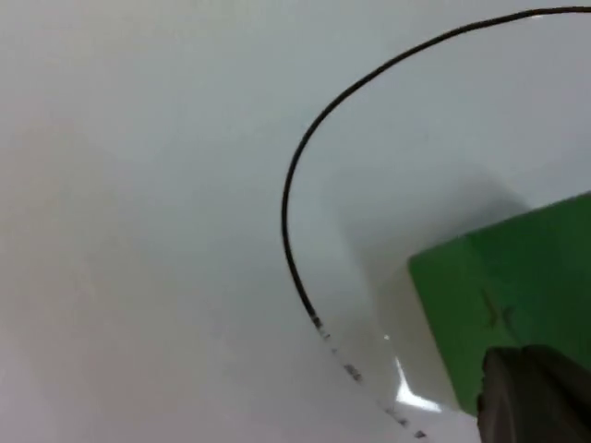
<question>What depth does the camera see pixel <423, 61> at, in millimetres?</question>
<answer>Around 192 millimetres</answer>
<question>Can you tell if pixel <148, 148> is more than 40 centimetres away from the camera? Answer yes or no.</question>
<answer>No</answer>
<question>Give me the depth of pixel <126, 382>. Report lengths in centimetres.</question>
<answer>Around 16.8 centimetres</answer>
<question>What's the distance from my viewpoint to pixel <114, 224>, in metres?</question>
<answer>Around 0.175 metres</answer>
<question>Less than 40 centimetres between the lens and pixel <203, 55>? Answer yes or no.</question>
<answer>Yes</answer>
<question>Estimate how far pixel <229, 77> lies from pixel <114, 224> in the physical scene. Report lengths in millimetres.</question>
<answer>Around 60 millimetres</answer>
